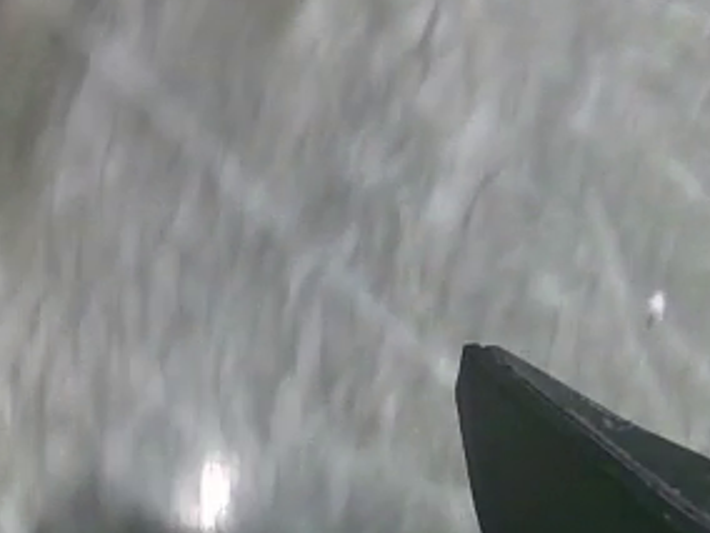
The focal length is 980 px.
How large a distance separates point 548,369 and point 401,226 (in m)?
0.083

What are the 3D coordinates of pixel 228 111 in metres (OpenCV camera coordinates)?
(-0.045, -0.055, 0.345)

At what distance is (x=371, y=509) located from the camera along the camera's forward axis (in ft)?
1.214

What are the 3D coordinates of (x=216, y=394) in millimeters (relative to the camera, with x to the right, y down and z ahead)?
(-50, 45, 346)

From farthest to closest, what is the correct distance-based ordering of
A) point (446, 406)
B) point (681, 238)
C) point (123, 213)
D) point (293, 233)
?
point (681, 238), point (446, 406), point (293, 233), point (123, 213)

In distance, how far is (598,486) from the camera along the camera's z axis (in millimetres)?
100

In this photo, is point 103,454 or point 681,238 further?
point 681,238

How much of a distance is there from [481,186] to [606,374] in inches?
3.62

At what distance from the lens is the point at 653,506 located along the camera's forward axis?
0.294 feet

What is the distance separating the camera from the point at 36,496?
324 mm

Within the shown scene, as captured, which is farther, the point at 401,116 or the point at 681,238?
the point at 681,238

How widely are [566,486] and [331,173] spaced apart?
259 millimetres

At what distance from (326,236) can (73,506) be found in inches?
5.15

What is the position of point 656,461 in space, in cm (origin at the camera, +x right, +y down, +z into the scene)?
(2.9, 1.9, 10.2)

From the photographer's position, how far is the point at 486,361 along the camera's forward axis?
0.467 feet

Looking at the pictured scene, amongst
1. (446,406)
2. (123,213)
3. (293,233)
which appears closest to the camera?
(123,213)

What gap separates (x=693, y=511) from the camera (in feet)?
0.289

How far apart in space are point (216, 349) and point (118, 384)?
0.120 ft

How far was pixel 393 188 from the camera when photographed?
14.53 inches

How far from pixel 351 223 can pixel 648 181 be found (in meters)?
0.128

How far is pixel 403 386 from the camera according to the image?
37.3cm

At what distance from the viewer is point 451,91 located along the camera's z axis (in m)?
0.377

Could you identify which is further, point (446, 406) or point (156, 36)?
point (446, 406)
